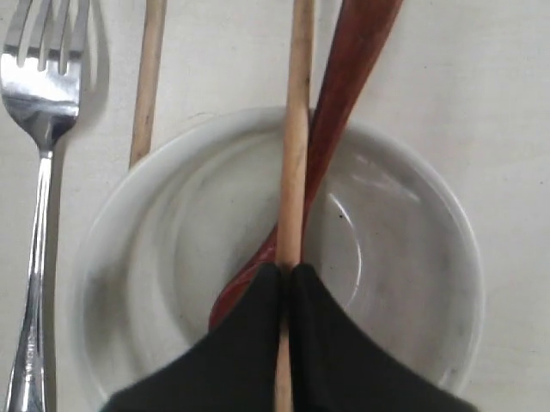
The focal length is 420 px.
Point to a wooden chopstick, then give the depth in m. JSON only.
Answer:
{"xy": [295, 128], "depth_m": 0.119}

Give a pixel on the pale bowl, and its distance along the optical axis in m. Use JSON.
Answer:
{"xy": [405, 257], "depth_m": 0.161}

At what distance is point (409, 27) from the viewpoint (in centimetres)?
17.7

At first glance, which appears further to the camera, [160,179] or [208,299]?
[208,299]

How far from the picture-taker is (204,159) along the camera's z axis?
141 mm

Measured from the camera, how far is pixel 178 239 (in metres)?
0.170

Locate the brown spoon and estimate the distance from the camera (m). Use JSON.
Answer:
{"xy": [343, 94], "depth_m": 0.111}

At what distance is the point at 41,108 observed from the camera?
0.158 meters

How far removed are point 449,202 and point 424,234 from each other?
0.021 meters

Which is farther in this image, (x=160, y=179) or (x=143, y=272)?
(x=143, y=272)

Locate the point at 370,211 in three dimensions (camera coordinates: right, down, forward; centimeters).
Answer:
(3.8, 0.9, 16.8)

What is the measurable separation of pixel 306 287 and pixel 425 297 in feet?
0.235

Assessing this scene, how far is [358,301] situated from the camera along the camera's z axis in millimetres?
179

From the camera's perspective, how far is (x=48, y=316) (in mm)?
180

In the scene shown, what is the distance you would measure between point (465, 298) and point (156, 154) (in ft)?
0.351

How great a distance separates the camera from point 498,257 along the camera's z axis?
0.637ft

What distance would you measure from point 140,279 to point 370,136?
9.7 cm

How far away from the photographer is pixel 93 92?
6.69 inches

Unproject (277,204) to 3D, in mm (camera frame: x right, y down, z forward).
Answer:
(1, 6, 175)

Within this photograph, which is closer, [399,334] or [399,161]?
[399,161]
